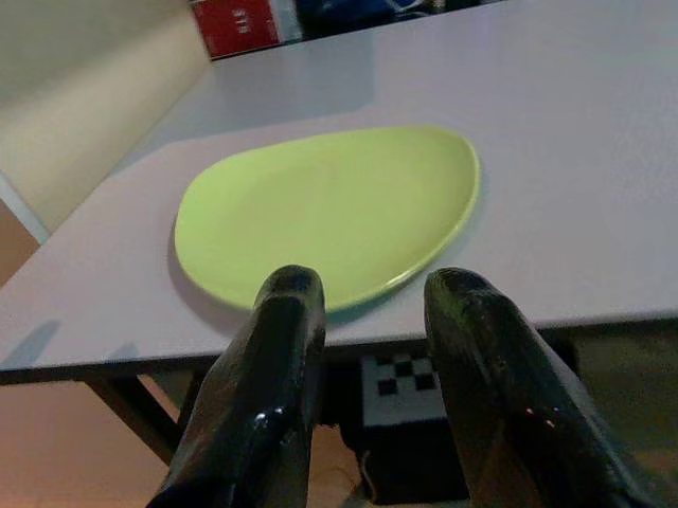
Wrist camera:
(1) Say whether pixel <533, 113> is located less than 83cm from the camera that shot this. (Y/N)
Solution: Y
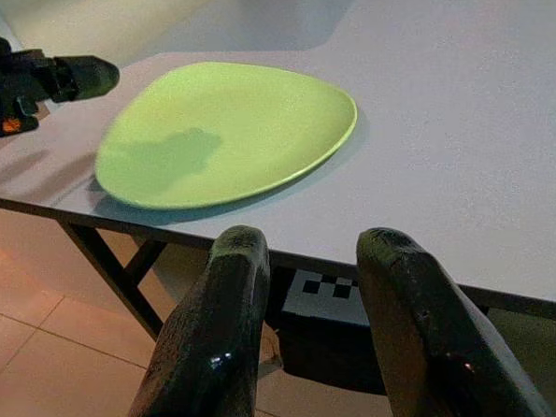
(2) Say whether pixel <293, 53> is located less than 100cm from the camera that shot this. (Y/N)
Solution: Y
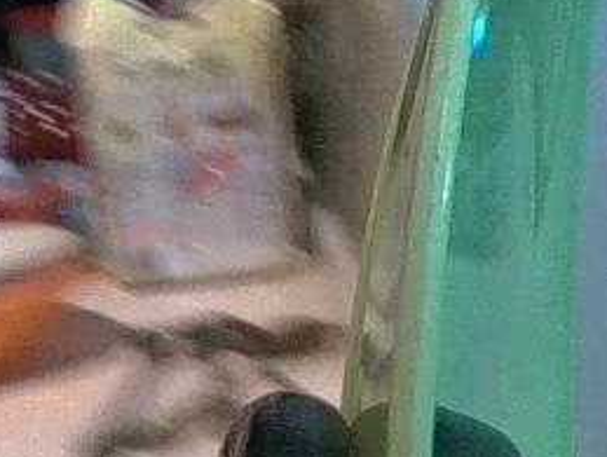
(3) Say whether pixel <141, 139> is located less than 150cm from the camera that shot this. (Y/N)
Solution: Y
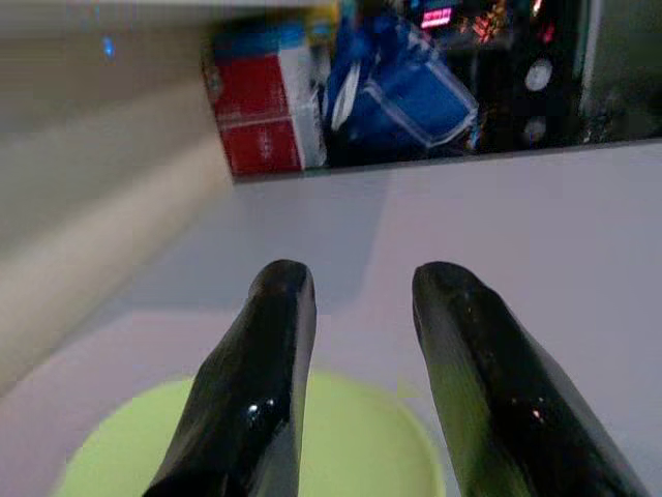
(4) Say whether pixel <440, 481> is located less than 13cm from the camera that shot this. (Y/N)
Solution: N
